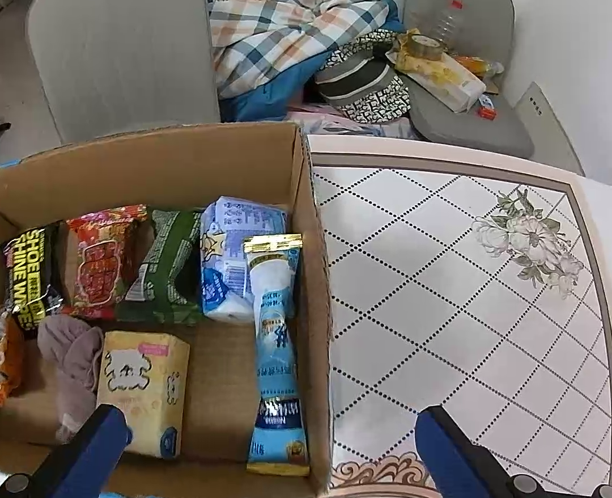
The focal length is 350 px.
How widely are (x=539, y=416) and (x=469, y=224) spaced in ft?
0.738

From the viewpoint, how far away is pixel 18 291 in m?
0.250

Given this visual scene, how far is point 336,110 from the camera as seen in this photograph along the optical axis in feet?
2.945

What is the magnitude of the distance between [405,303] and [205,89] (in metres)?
0.589

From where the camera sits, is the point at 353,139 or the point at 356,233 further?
the point at 353,139

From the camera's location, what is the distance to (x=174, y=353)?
23.4 cm

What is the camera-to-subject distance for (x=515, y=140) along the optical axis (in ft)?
2.806

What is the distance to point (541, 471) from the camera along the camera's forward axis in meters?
0.260

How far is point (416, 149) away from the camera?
39.2cm

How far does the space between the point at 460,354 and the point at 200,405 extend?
242 mm

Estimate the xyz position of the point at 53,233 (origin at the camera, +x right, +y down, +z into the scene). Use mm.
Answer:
(-247, -26, 282)

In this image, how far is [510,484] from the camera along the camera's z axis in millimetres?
63

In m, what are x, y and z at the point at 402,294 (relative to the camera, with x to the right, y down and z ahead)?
(0.091, 0.040, 0.320)

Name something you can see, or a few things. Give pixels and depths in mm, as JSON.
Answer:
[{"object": "long light-blue tube-shaped sachet", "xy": [276, 343], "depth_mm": 217}, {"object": "pale yellow tissue pack", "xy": [142, 377], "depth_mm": 214}]

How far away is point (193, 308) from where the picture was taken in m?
0.248

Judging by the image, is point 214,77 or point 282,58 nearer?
point 214,77

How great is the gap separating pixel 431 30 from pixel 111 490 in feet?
3.802
